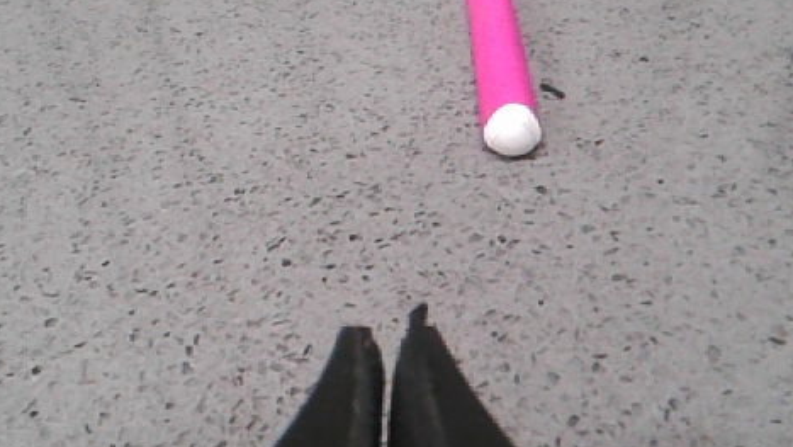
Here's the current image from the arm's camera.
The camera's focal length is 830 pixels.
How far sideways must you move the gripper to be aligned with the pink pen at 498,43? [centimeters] Right: 3.7 cm.
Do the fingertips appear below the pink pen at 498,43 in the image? Yes.
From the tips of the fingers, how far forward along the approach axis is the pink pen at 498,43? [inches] Around 6.1 in.
